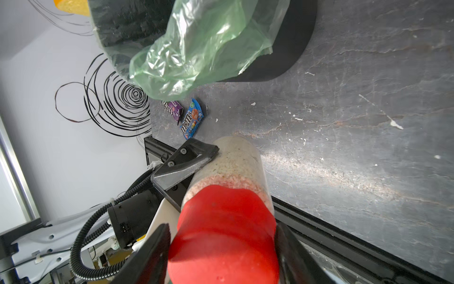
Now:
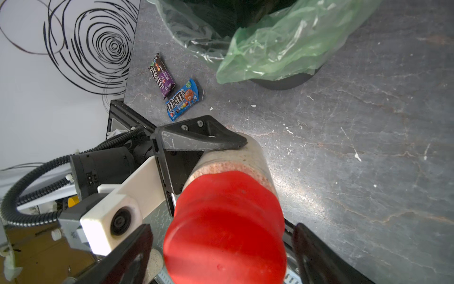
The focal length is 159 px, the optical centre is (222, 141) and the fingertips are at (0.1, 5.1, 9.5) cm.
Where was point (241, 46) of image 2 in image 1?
[143, 65]
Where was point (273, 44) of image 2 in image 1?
[169, 49]
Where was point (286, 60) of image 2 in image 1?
[204, 56]
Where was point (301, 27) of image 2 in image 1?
[178, 22]
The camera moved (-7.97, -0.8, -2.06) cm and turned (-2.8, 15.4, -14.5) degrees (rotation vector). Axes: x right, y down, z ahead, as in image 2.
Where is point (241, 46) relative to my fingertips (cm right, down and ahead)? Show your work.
Match in image 1: (143, 65)
Lens distortion: small
Without the rotation = (143, 65) rotated by (2.8, -15.4, 14.5) degrees = (106, 13)
Disparity in x = 106 − 241 = -135 px
Pixels from centre = 106 − 222 = -116 px
Depth = (focal length × move right − pixels from centre × move ahead) / disparity = (159 × (-7.97) − (-116) × (-2.06)) / (-135) = (-1267.23 − 238.96) / (-135) = -1506.19 / (-135) = 11.2 cm
Right of the camera ≈ 1.3 cm
Down from the camera ≈ -6.2 cm
From the fingertips = (right, down, depth) − fingertips = (1.3, -6.2, 11.2) − (0.1, 5.1, 9.5) = (1.2, -11.3, 1.7) cm
Between the fingers? no
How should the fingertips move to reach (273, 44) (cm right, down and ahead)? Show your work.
Match in image 1: (169, 49)
Lens distortion: small
Without the rotation = (169, 49) rotated by (2.8, -15.4, 14.5) degrees = (145, 8)
Disparity in x = 145 − 273 = -128 px
Pixels from centre = 145 − 222 = -77 px
Depth = (focal length × move right − pixels from centre × move ahead) / disparity = (159 × (-7.97) − (-77) × (-2.06)) / (-128) = (-1267.23 − 158.62) / (-128) = -1425.85 / (-128) = 11.1 cm
Right of the camera ≈ 3.6 cm
Down from the camera ≈ -6.3 cm
From the fingertips = (right, down, depth) − fingertips = (3.6, -6.3, 11.1) − (0.1, 5.1, 9.5) = (3.5, -11.4, 1.6) cm
Between the fingers? no
